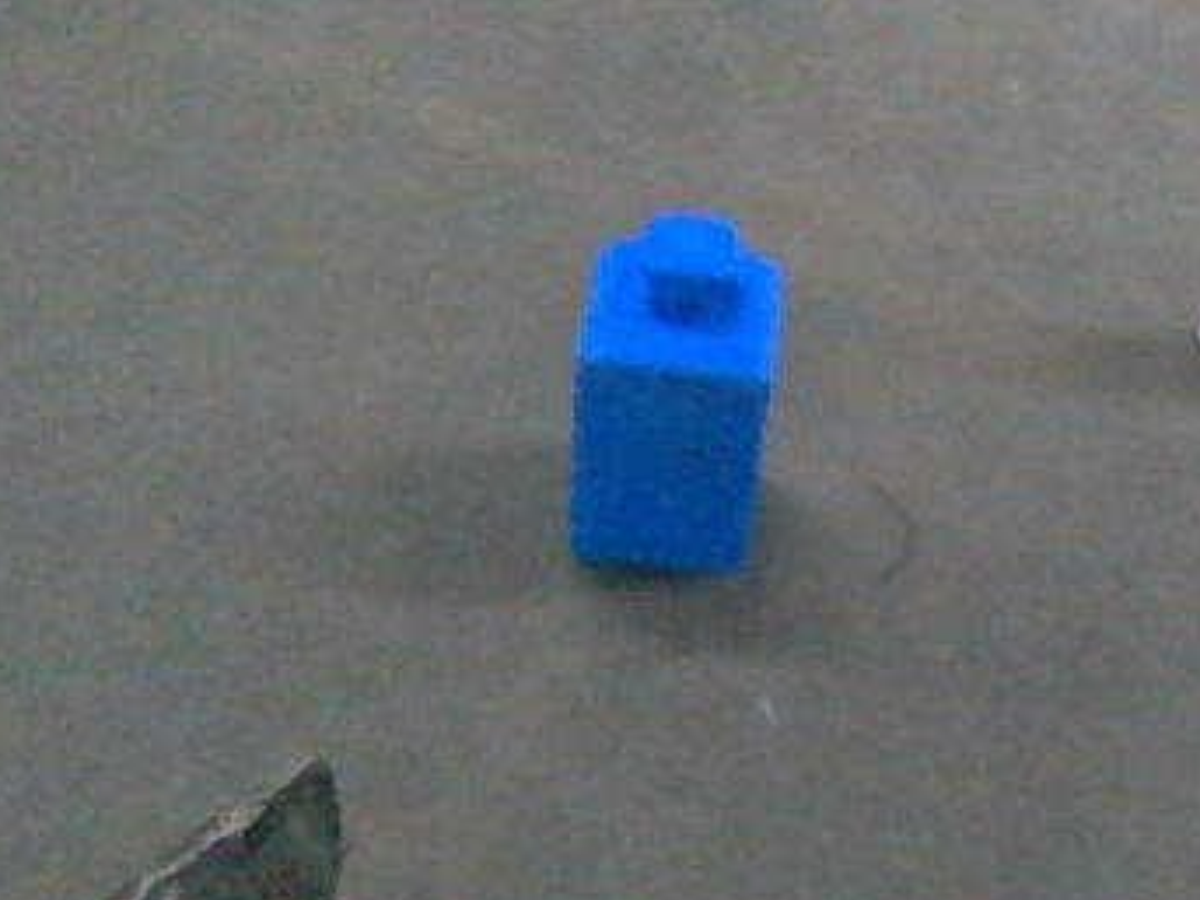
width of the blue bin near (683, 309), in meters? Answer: 0.044 meters
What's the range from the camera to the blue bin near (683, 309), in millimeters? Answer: 334 millimeters
